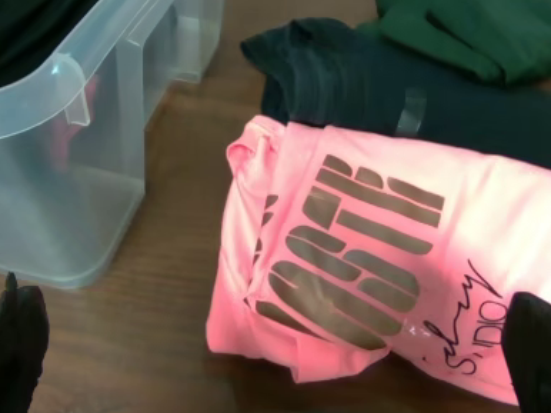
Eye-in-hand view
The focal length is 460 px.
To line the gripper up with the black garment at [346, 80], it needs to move 4 cm right.
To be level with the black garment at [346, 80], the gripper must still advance 22 cm.
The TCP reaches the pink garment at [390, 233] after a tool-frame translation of 5 cm right, 5 cm down and 10 cm forward.
